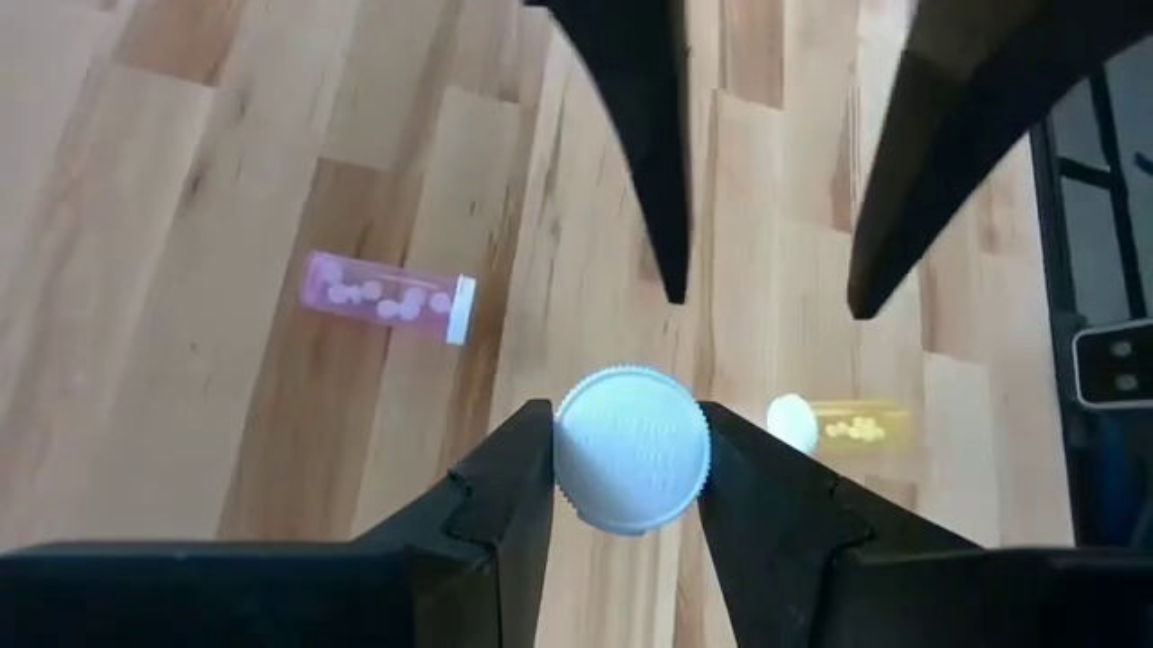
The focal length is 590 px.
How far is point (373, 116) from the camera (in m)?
0.254
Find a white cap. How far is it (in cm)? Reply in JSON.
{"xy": [629, 449], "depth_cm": 9.1}
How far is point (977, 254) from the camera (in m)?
0.335
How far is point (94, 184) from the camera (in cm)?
21.7
